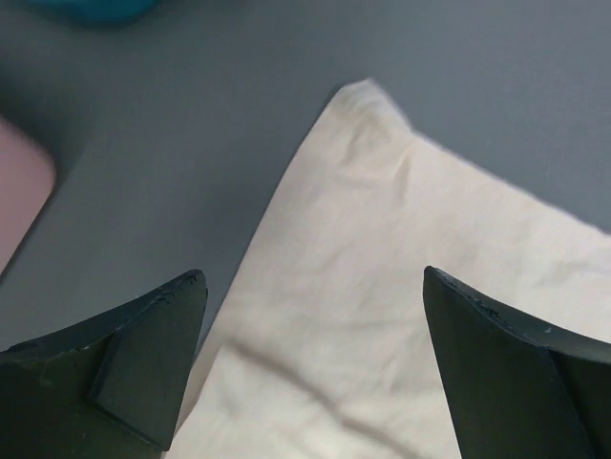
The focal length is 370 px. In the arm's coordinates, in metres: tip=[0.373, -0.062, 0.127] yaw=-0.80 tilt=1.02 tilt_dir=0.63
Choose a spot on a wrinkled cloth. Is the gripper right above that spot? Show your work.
Wrinkled cloth: pixel (317, 359)
Spot straight below the gripper: (280, 279)
Gap right in the image ≈ 0.025 m
Gap up in the image ≈ -0.053 m
Image right, in the arm's axes = (cos(yaw), sin(yaw)) = (cos(-0.80), sin(-0.80)) = (0.697, -0.717)
Image up, in the arm's axes = (-sin(yaw), cos(yaw)) = (0.717, 0.697)
Move = gap right × image right + gap up × image up = 0.025 × (0.697, -0.717) + (-0.053) × (0.717, 0.697) = (-0.021, -0.055) m
Goal = tip + move = (0.373, -0.062) + (-0.021, -0.055) = (0.352, -0.117) m
Length of the move = √((-0.021)² + (-0.055)²) = 0.059 m
Lined up (within 0.02 m)? 0.059 ≥ 0.02, so no
